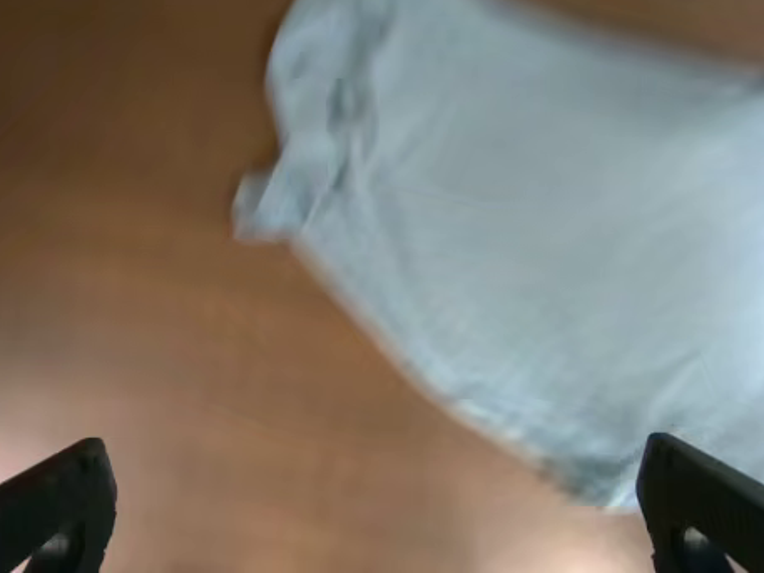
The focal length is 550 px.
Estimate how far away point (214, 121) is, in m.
0.47
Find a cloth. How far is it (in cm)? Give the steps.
Location: (597, 211)
Edge pixels: (547, 470), (611, 34)
Size in pixels = √((611 - 547)² + (470 - 34)²) = 441 px
Actual size ≈ 40.6 cm
Distance from the camera = focal length × actual size / size in pixels = 550 × 40.6 / 441 = 50.6 cm
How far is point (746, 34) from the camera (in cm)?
52.3
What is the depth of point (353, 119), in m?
0.48
